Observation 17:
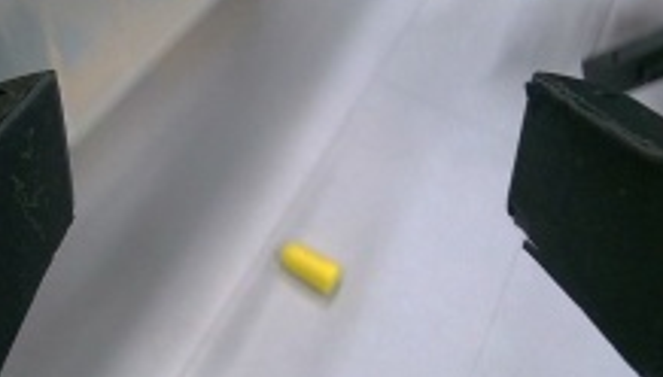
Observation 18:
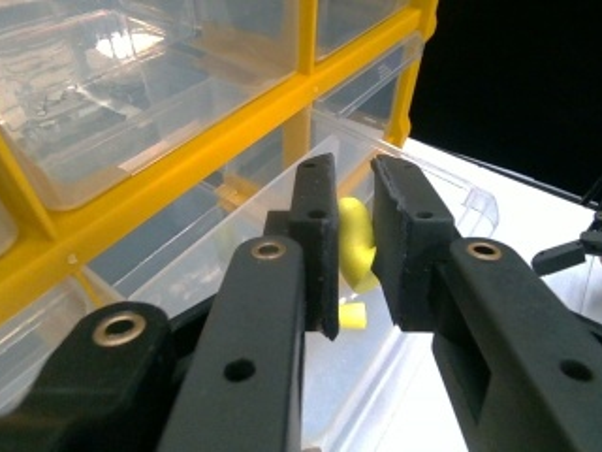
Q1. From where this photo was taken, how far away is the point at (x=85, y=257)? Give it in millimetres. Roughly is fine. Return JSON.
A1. {"result_mm": 119}

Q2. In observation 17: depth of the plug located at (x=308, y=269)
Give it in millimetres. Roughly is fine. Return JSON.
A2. {"result_mm": 254}

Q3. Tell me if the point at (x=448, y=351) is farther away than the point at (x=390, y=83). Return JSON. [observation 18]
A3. {"result": false}

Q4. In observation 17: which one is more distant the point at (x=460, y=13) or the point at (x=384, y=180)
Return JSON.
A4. {"result": "point at (x=460, y=13)"}

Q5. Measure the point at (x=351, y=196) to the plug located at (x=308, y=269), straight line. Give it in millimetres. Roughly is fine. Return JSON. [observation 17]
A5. {"result_mm": 47}

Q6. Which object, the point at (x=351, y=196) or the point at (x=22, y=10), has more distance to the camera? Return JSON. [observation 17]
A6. {"result": "point at (x=351, y=196)"}

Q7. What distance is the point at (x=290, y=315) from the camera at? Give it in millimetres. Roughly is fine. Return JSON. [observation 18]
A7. {"result_mm": 63}

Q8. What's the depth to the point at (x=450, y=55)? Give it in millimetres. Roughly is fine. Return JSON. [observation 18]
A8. {"result_mm": 1136}

